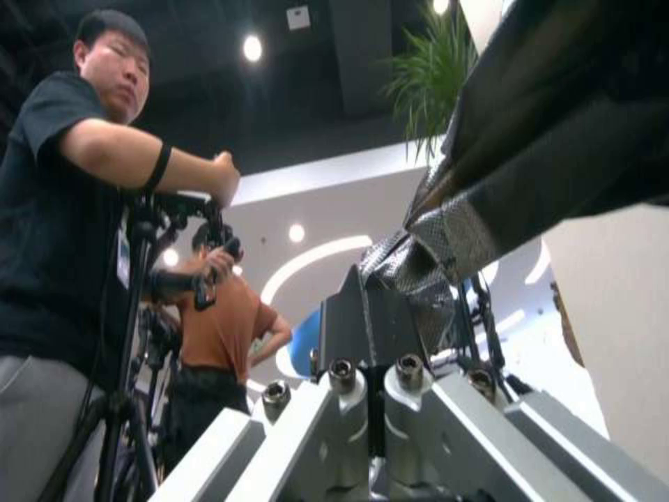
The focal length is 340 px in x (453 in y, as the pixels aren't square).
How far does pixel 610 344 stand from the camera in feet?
1.536

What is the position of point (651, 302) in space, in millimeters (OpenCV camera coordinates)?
(371, 43, 390)

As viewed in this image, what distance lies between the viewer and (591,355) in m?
0.512

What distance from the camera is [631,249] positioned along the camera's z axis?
407mm

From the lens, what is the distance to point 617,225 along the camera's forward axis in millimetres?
425

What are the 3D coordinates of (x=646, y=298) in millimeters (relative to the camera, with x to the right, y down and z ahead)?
(371, 40, 396)

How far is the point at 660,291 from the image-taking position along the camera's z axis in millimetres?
376

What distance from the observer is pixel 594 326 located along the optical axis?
49.5 centimetres

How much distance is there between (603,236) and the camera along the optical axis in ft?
1.482

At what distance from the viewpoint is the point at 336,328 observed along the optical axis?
0.114 m

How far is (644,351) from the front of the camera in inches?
16.07
